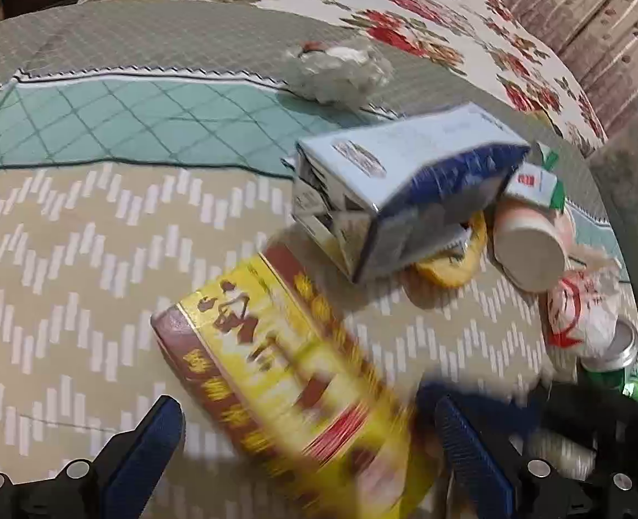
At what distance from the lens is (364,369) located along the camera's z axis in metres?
0.120

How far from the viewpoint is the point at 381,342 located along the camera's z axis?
158mm

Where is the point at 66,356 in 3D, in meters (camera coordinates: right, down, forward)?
(-0.103, 0.035, 0.105)

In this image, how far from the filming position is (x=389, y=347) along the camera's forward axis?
0.518 feet

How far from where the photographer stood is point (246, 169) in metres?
0.172

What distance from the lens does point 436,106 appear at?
286 mm

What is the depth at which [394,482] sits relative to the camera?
10.5cm

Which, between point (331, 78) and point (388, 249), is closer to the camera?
point (388, 249)

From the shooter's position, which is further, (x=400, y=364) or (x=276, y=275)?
(x=400, y=364)

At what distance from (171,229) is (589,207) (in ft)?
1.626

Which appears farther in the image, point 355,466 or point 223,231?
point 223,231

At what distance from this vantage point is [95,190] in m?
0.138

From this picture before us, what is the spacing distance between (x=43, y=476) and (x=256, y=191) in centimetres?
16.8

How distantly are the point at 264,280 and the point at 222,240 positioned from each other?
0.143 feet

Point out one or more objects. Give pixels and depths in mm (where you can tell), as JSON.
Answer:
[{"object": "crumpled white wad", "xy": [335, 69], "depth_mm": 183}, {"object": "blue carton", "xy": [402, 194], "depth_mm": 109}, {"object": "paper cup", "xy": [529, 248], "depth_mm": 190}, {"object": "yellow ring", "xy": [450, 271]}, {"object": "green can", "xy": [617, 364]}]

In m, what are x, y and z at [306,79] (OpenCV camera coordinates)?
(-0.007, -0.115, 0.192)

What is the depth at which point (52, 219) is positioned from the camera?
4.89 inches

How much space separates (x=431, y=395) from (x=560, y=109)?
96.1 cm
